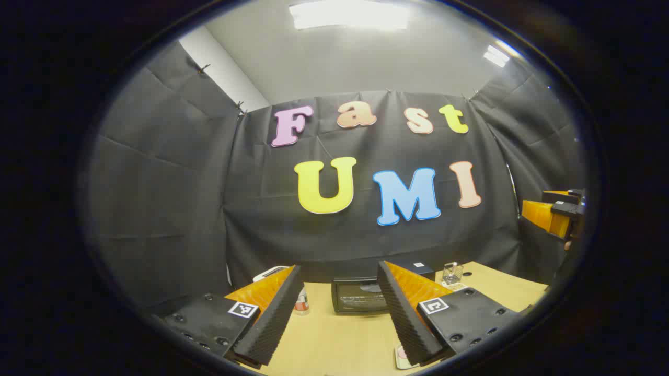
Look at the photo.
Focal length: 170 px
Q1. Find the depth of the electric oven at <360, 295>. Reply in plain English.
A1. The z-distance from the camera to the electric oven at <360, 295> is 46.7 centimeters.

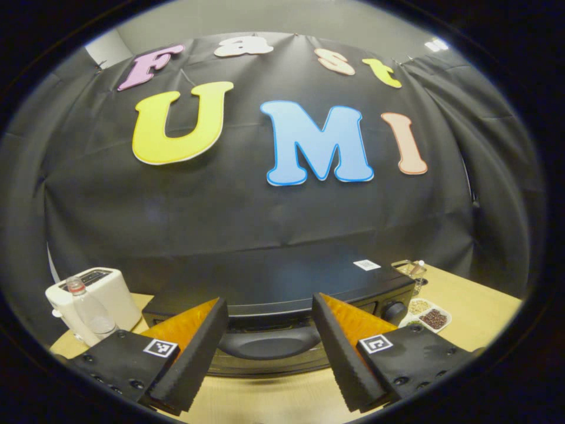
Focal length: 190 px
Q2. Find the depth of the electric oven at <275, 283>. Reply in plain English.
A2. The z-distance from the camera to the electric oven at <275, 283> is 23.8 centimeters.

